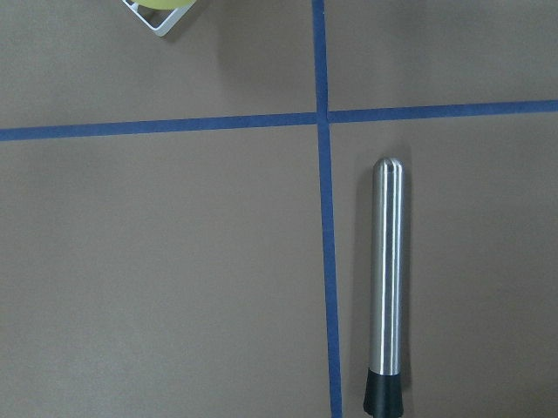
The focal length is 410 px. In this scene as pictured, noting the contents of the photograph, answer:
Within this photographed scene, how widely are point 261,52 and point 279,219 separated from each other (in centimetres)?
13.8

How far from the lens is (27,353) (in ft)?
1.148

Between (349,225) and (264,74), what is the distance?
14.4 cm

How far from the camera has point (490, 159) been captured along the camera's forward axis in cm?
33.7

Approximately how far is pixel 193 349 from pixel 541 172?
0.330m

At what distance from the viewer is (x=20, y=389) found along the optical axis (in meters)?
0.352

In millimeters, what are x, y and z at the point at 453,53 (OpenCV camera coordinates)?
(142, -129, 331)

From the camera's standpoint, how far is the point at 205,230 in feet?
1.121

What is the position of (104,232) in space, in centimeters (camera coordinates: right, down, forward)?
(-14.8, 1.7, 34.2)

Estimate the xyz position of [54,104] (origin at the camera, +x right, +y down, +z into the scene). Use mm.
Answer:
(-186, -88, 335)

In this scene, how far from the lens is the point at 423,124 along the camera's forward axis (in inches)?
13.19

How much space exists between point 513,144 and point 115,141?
33.0 cm

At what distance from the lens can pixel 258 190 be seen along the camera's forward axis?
0.339 metres

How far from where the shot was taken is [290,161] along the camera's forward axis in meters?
0.337

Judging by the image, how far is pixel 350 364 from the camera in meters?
0.349

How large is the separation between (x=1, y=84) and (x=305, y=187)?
0.873 ft

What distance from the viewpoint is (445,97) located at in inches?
13.12

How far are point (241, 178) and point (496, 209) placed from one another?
0.706ft
